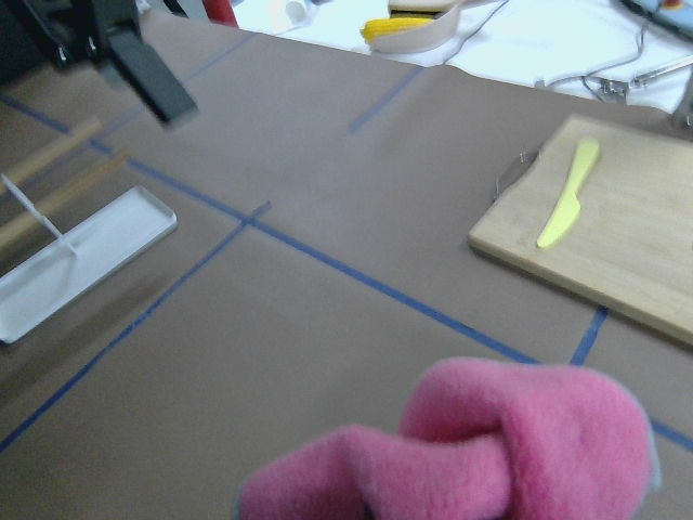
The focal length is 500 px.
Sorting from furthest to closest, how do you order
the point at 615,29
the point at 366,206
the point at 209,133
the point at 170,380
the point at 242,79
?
1. the point at 615,29
2. the point at 242,79
3. the point at 209,133
4. the point at 366,206
5. the point at 170,380

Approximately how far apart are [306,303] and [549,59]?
2.343 feet

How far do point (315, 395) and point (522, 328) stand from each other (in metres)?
0.20

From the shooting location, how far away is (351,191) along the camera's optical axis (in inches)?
24.80

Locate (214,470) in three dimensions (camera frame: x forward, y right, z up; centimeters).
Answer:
(42.7, -11.3, -18.1)

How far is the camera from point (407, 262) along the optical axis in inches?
21.11

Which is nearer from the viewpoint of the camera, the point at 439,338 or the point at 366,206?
the point at 439,338

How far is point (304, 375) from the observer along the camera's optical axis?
0.47 meters

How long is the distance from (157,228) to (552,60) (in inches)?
29.78

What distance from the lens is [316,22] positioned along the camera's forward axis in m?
1.21

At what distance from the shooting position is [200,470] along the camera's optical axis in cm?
43.0

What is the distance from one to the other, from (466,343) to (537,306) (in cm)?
7.9

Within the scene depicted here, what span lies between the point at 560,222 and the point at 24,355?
0.59m

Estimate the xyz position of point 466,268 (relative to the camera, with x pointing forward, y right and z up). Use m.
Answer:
(0.517, 0.122, -0.010)

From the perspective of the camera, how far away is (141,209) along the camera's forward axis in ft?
2.26

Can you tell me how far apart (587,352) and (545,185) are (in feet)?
0.65

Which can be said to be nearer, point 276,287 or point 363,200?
point 276,287

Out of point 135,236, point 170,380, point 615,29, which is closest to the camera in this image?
point 170,380

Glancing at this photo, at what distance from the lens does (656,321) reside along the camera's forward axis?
0.43 m

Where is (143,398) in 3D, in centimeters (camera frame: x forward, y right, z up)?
(48.9, -20.0, -13.6)

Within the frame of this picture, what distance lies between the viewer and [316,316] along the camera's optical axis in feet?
1.68

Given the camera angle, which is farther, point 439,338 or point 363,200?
point 363,200

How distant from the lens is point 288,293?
54.1cm
